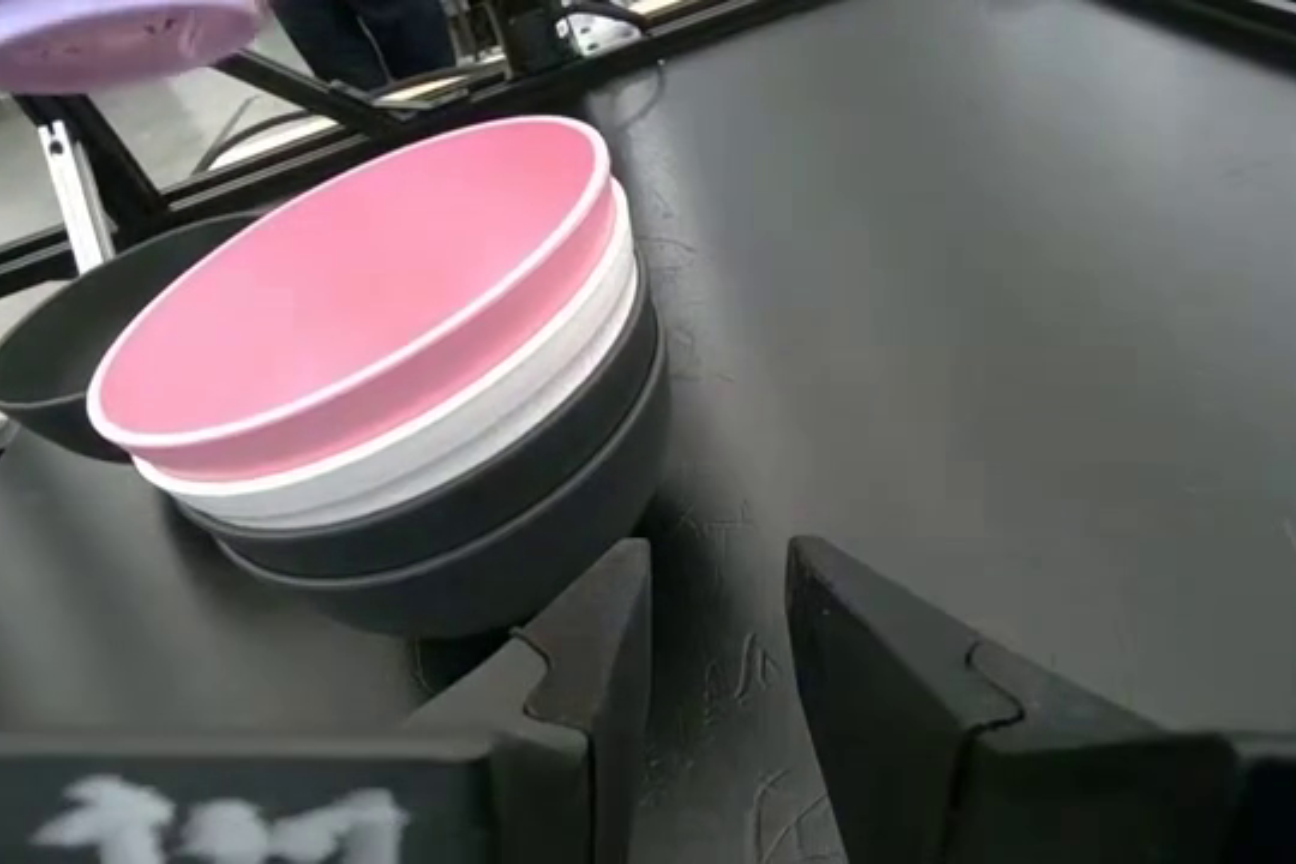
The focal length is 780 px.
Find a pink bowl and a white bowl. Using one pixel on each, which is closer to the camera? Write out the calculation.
Pink bowl: pixel (354, 310), depth ≈ 27.3 cm
White bowl: pixel (423, 454), depth ≈ 16.6 cm
Comparison: 16.6 < 27.3
Closer: white bowl
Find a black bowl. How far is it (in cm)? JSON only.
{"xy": [39, 368], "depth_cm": 36.6}
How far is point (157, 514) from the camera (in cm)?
36.2
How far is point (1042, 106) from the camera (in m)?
0.407
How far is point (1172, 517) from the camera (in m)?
0.224
